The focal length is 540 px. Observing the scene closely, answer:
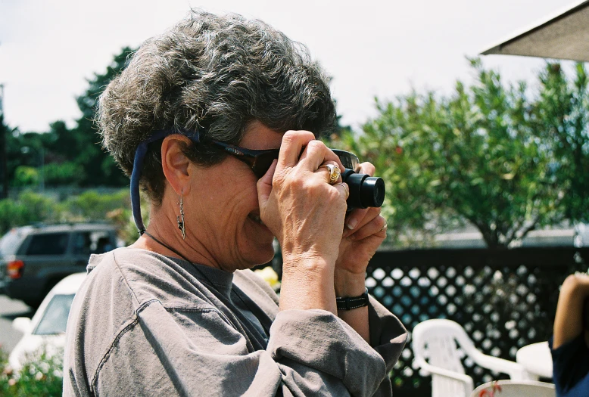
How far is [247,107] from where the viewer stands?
118 centimetres

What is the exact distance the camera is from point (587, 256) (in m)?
4.90

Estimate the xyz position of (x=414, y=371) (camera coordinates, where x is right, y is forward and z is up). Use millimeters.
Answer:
(1055, 4754, -1524)

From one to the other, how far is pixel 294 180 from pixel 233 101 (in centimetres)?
23

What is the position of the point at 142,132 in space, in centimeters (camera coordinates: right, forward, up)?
(-34, 122, 15)

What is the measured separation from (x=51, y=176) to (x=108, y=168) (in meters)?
6.05

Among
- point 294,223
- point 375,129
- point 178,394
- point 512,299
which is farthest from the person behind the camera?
point 375,129

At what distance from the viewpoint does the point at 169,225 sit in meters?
1.26

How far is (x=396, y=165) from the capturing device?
585 cm

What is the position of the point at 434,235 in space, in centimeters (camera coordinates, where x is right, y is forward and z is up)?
(174, 671, -46)

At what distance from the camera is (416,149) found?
5.80 metres

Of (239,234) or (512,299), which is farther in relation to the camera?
(512,299)

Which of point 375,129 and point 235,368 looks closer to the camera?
point 235,368

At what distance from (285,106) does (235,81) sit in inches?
5.0

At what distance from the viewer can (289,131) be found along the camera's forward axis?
1.15 m

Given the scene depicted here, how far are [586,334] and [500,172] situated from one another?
10.2 feet

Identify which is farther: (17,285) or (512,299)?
(17,285)

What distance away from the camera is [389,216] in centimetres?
595

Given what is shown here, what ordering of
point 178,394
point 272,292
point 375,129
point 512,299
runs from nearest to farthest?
point 178,394
point 272,292
point 512,299
point 375,129

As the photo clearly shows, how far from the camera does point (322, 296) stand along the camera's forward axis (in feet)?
3.45

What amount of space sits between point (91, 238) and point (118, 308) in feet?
38.0

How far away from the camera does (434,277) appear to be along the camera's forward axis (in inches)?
192

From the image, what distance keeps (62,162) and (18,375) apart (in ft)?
184
